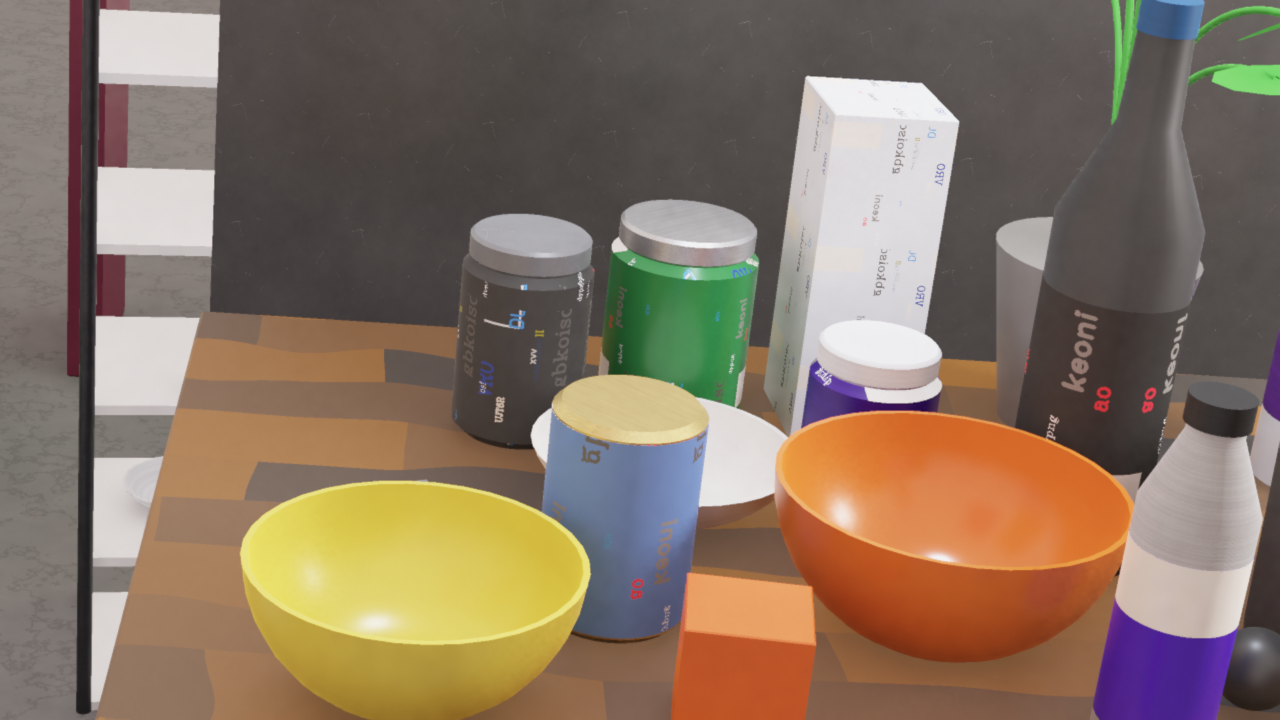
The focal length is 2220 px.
measured depth of the jar at pixel (681,298) (mm)	1242
measured depth of the point at (427,655) (mm)	907
distance from camera to the box at pixel (857,221) (mm)	1244
the point at (1144,464) range from camera (mm)	1152
the block at pixel (743,650) z distance from camera (mm)	949
depth at the point at (1161,45) (mm)	1084
the block at pixel (743,650) distance from the point at (721,88) (mm)	692
